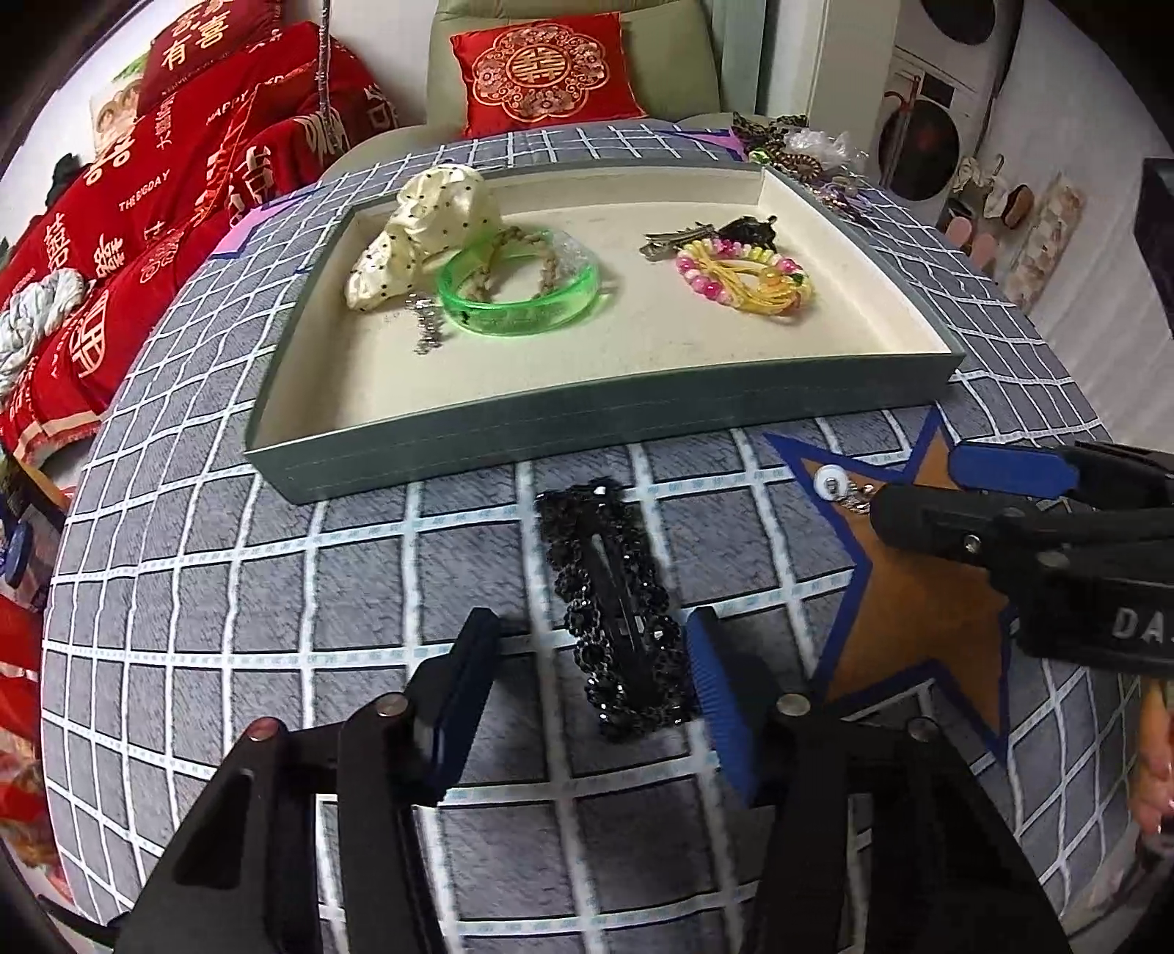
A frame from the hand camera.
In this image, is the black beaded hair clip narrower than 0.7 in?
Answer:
no
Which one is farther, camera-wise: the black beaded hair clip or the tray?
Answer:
the tray
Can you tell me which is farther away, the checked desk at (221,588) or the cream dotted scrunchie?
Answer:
the cream dotted scrunchie
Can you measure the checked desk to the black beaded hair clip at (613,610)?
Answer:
5.9 in
